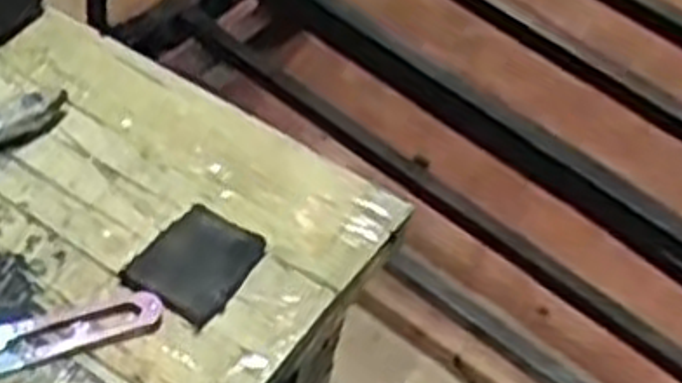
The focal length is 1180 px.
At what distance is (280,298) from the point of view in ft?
1.886

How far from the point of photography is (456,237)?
121.0 cm

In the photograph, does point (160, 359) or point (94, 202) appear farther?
point (94, 202)

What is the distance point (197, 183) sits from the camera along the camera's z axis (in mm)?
614

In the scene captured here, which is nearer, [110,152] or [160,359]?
[160,359]

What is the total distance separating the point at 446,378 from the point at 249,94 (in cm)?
36.3

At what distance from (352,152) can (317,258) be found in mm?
655

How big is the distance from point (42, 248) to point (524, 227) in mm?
789

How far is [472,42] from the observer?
1337 mm

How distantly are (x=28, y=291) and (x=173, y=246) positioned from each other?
0.074m

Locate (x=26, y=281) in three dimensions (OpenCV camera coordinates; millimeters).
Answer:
(-153, 43, 562)

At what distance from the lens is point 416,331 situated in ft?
3.899

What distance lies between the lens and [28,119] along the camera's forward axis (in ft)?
2.005

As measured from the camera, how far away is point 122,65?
2.182 ft

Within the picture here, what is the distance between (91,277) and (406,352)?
65.0 centimetres

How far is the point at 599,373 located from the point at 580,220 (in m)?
0.161

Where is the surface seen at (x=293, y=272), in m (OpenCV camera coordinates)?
(-0.024, 0.040, 0.587)

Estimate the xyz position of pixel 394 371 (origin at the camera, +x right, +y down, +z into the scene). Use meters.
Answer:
(0.053, 0.181, 1.195)

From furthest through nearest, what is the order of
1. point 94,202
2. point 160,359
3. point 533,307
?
point 533,307 → point 94,202 → point 160,359

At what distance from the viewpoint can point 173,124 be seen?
25.24 inches

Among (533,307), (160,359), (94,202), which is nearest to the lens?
(160,359)

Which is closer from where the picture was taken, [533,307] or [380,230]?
[380,230]

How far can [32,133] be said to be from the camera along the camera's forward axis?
0.623 metres
